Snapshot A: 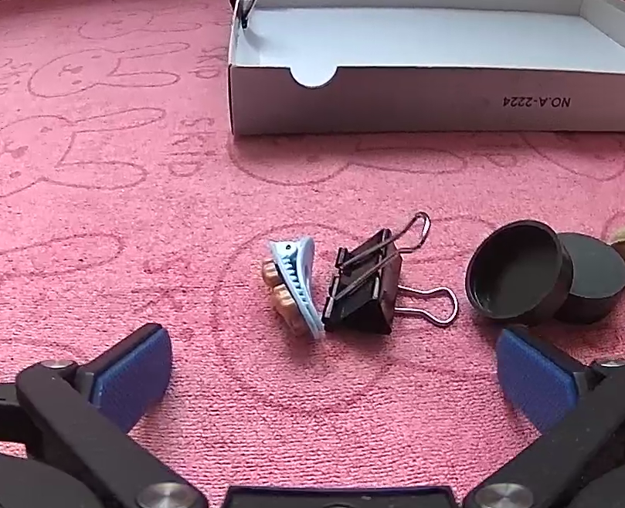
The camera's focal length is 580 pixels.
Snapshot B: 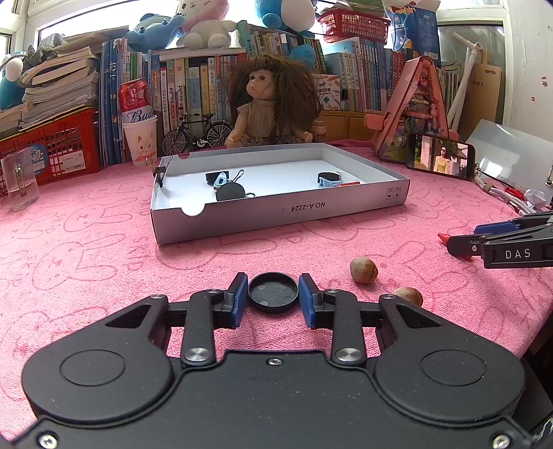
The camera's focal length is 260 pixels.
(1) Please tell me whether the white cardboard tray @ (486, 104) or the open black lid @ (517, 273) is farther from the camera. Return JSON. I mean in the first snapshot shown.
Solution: {"estimate": "white cardboard tray"}
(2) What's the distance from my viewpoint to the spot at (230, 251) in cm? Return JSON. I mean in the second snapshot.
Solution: {"estimate_cm": 21.1}
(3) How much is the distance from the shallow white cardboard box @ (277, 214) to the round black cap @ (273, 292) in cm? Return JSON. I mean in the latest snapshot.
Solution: {"estimate_cm": 9.6}
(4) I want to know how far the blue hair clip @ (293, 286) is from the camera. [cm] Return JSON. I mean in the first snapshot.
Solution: {"estimate_cm": 16.6}
